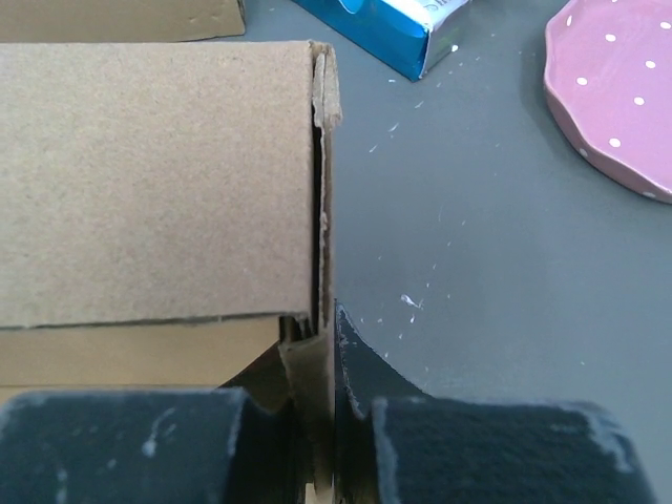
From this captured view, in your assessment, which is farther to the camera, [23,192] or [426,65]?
[426,65]

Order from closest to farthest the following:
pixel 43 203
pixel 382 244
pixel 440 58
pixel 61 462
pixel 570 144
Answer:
pixel 61 462
pixel 43 203
pixel 382 244
pixel 570 144
pixel 440 58

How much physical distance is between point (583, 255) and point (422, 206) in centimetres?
9.8

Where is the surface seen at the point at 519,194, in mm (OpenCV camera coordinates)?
(115, -38, 257)

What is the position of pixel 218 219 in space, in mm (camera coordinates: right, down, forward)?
(-18, -6, 64)

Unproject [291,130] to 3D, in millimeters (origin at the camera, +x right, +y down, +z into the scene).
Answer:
(-8, -22, 71)

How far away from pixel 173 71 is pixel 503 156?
0.781 feet

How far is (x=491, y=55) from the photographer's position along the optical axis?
302mm

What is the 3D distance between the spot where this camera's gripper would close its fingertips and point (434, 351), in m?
0.098

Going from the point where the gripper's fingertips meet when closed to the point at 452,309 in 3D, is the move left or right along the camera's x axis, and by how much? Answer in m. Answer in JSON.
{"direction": "right", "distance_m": 0.069}

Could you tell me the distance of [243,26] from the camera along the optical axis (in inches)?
12.23

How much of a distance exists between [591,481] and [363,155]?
255mm

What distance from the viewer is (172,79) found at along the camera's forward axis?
77 mm

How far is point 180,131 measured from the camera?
0.072 metres

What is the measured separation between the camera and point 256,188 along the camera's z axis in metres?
0.066

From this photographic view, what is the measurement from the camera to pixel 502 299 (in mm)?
232

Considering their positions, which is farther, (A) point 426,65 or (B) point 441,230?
(A) point 426,65

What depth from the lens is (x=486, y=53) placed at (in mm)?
303

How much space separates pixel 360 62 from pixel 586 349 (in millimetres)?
241

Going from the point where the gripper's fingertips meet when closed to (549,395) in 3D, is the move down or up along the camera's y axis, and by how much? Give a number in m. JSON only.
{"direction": "down", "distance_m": 0.053}

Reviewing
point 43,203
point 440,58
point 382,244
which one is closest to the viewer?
point 43,203

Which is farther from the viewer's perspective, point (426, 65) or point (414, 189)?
point (426, 65)

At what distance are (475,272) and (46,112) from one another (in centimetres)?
21.5

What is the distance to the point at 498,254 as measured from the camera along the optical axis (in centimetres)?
24.3

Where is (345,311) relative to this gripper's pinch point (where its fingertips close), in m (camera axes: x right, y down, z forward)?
(0.009, 0.011, 0.083)

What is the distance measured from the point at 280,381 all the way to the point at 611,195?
26.0 centimetres

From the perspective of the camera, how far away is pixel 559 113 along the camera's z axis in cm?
26.4
